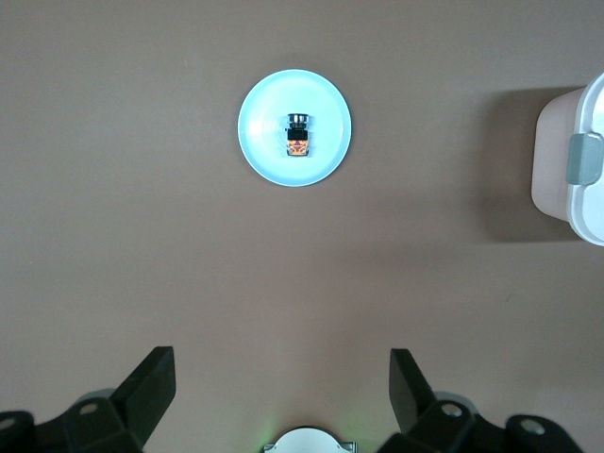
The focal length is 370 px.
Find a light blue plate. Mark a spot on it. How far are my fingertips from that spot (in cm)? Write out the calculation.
Where the fingertips would meet: at (281, 368), depth ≈ 16.4 cm
Light blue plate: at (293, 90), depth ≈ 60.0 cm
Ahead = object depth − fingertip depth = 60.0 − 16.4 = 43.6 cm
Right of the fingertips ≈ -0.9 cm
Down from the fingertips ≈ -29.3 cm
Total distance = √(ahead² + right² + down²) = √(43.6² + (-0.9)² + (-29.3)²) = 52.5 cm
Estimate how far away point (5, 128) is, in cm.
62.9
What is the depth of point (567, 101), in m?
0.520
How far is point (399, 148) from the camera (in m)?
0.623
